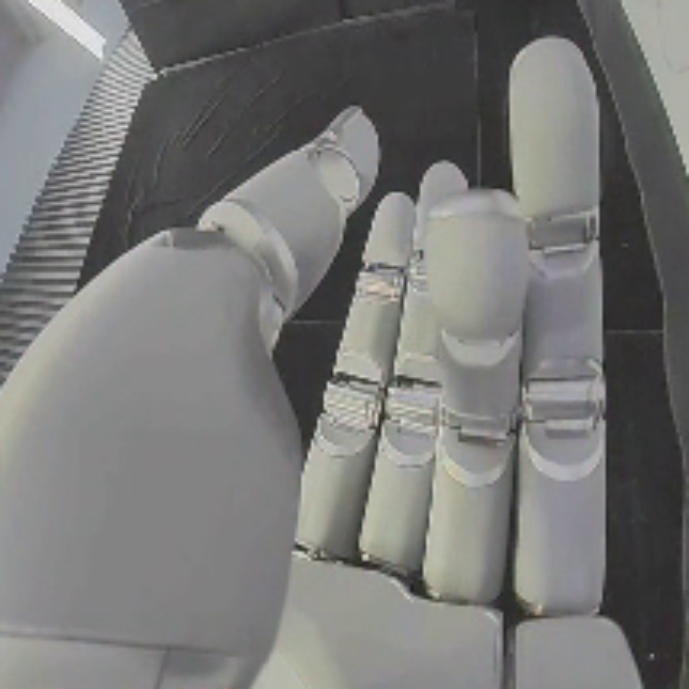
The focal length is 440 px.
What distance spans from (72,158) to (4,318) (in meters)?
0.57

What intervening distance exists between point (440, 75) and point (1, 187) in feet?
5.73

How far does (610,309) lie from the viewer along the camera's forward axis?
2.309 feet

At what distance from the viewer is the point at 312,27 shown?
1.20m

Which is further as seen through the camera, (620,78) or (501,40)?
(501,40)

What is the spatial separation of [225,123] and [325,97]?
292mm

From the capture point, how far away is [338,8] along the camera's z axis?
3.730 feet

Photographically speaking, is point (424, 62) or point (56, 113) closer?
point (424, 62)

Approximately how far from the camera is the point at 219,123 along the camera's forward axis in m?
1.12

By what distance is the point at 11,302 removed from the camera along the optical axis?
3.687ft

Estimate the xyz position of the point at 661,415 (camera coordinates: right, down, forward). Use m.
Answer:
(0.523, 0.098, 0.621)

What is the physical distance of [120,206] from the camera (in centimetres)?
111.2

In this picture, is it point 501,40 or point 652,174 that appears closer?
point 652,174

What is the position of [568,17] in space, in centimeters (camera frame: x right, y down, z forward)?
(59.7, -64.5, 92.1)

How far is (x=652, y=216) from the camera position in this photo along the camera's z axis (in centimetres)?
28.2

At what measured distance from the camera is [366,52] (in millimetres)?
1068

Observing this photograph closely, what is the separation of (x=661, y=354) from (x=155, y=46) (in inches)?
64.40

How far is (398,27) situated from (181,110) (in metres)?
0.70

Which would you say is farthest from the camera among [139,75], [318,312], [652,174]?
[139,75]

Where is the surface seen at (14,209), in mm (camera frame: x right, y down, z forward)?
(-1321, -427, 1383)

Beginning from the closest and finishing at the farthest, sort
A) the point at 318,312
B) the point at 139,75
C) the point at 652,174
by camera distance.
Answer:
the point at 652,174
the point at 318,312
the point at 139,75

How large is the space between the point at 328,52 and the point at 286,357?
0.76m

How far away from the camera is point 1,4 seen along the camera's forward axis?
1.51 m
